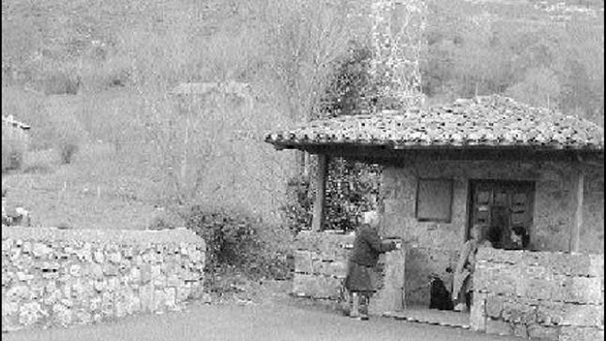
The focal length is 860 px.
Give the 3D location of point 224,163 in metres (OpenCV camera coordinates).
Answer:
(-2.23, -0.19, 24.22)

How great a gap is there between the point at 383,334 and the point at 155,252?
3.24m

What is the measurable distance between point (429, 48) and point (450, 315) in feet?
79.9

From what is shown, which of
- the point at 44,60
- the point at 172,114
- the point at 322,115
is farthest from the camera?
the point at 44,60

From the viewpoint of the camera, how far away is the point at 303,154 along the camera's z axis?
18.4 meters

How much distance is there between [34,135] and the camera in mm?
32219

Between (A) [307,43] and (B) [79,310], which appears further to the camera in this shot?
(A) [307,43]

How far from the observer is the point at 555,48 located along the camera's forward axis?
32625mm

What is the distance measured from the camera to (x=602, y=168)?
12375mm

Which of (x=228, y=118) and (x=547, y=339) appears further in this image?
(x=228, y=118)

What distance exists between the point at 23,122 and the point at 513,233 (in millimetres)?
22694

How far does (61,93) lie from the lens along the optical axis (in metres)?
34.9

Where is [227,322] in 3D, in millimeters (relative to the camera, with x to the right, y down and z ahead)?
(-966, 1949, 10984)

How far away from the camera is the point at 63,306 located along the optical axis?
9.69 m

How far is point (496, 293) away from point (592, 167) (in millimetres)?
2584

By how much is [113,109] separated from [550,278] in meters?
25.7

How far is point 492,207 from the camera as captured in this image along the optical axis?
519 inches

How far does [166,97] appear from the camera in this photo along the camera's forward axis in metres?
24.8

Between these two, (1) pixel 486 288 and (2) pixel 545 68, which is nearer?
(1) pixel 486 288

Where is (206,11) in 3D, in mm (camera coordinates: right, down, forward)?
(-2572, -4259, 22969)

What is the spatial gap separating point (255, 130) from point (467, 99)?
10107mm

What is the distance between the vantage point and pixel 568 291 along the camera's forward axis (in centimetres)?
1078

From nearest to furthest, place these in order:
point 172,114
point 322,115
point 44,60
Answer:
point 322,115, point 172,114, point 44,60
